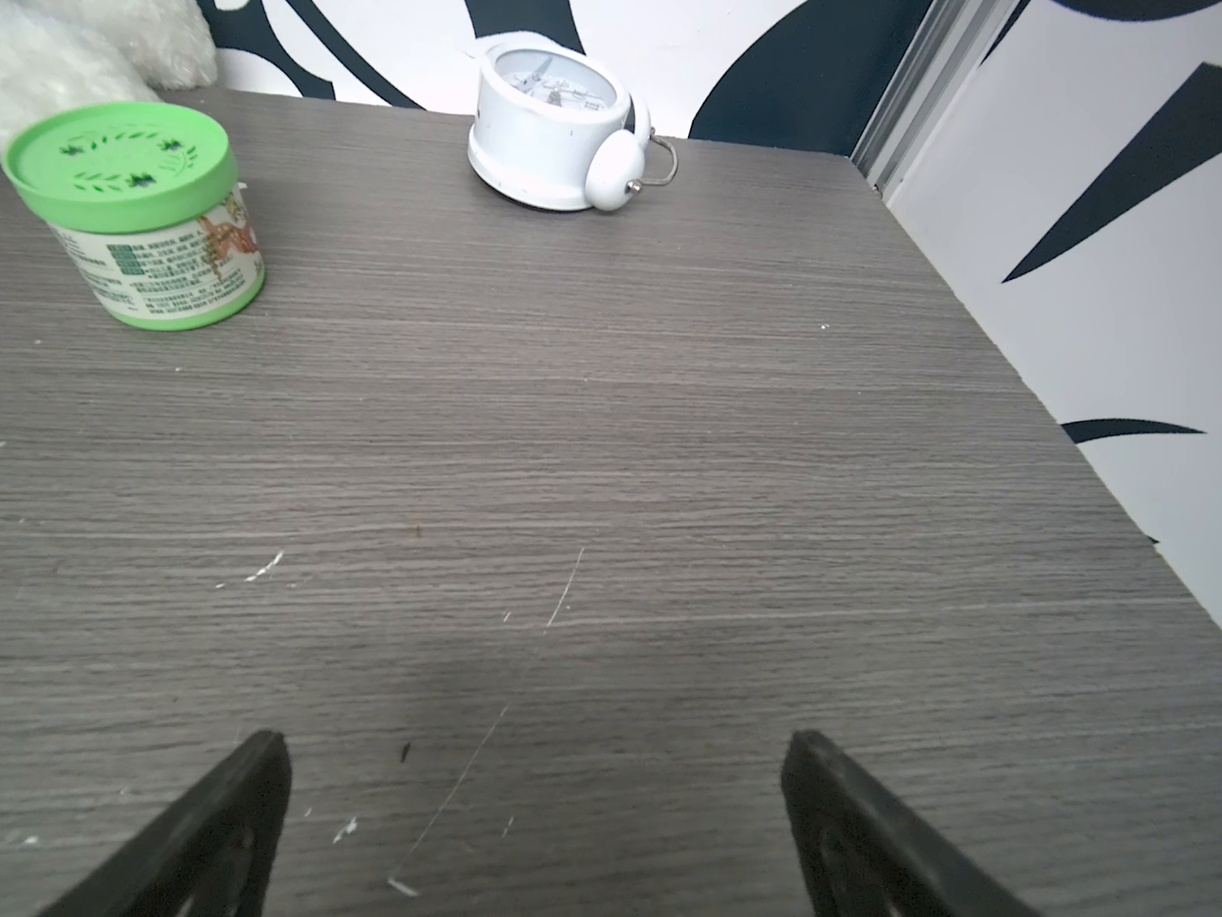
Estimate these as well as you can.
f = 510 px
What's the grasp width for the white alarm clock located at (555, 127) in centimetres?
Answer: Around 9.9 centimetres.
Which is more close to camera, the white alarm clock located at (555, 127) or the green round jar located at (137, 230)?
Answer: The green round jar.
